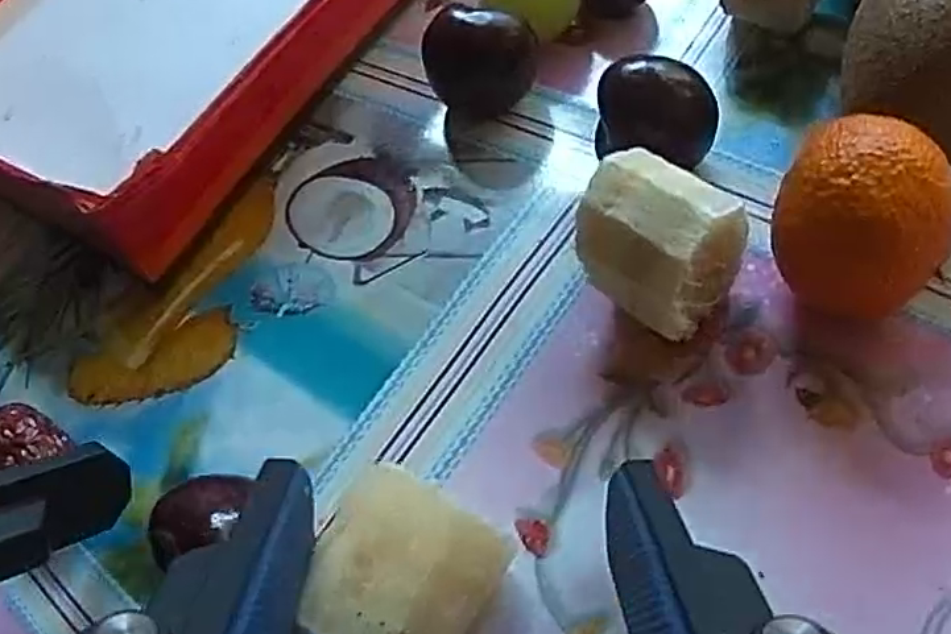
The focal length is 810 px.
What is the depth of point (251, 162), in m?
0.185
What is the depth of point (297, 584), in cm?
10.4
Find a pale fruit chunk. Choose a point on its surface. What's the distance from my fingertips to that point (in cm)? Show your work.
Where the fingertips would meet: pixel (463, 504), depth ≈ 12.9 cm
Pale fruit chunk: pixel (402, 589), depth ≈ 10.7 cm
Forward = object depth − fingertip depth = 10.7 − 12.9 = -2.2 cm
Right of the fingertips ≈ -0.8 cm
Down from the fingertips ≈ 0.6 cm
Distance = √(forward² + right² + down²) = √((-2.2)² + (-0.8)² + 0.6²) = 2.4 cm
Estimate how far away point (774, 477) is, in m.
0.125
